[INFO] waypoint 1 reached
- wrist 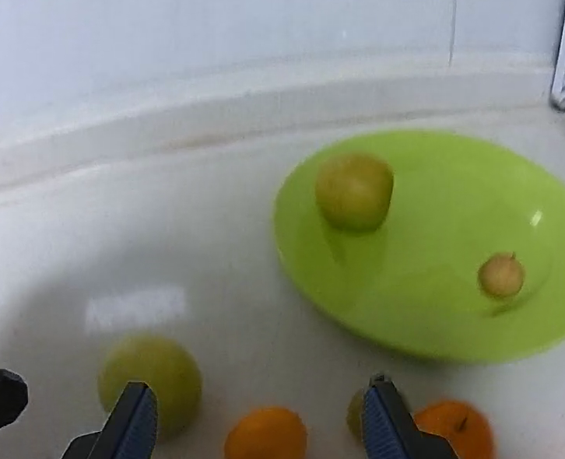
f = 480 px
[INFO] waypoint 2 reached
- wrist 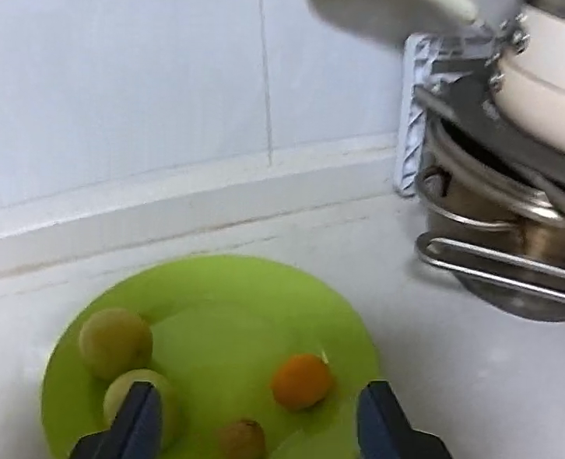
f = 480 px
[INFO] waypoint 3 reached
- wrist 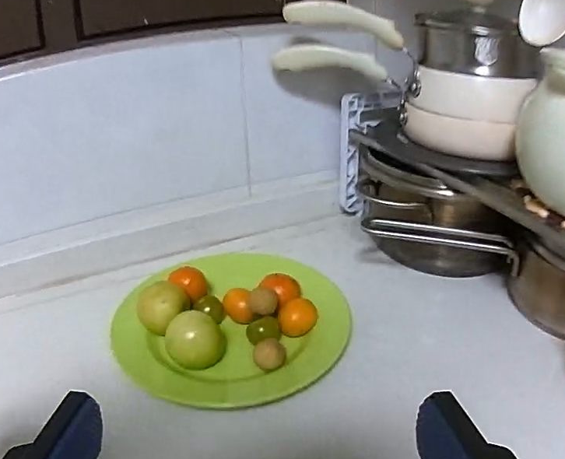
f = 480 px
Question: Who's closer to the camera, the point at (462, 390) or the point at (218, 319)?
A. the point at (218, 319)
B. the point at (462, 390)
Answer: B.

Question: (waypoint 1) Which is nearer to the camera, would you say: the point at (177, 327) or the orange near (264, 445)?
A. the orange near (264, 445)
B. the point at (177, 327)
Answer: A.

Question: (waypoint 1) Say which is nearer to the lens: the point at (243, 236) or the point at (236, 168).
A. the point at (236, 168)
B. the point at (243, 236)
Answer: B.

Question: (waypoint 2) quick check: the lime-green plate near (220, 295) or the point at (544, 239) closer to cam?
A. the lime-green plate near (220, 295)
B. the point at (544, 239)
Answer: B.

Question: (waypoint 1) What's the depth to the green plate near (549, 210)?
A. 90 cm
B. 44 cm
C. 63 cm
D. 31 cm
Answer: D.

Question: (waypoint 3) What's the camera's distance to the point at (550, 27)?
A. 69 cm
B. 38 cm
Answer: B.

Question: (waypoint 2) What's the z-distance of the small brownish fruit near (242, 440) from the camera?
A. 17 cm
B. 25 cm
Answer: B.

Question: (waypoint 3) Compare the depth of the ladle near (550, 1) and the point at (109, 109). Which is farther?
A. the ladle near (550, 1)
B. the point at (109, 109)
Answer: B.

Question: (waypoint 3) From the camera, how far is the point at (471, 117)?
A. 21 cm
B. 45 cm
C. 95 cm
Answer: B.

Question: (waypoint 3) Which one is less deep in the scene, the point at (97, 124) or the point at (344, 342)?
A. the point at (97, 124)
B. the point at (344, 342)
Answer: B.

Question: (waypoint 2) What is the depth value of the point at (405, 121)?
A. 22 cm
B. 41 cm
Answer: B.

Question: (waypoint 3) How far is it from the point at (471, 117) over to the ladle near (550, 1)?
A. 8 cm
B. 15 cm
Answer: B.

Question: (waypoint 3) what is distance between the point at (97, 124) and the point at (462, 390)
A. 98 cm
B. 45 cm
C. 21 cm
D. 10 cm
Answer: B.

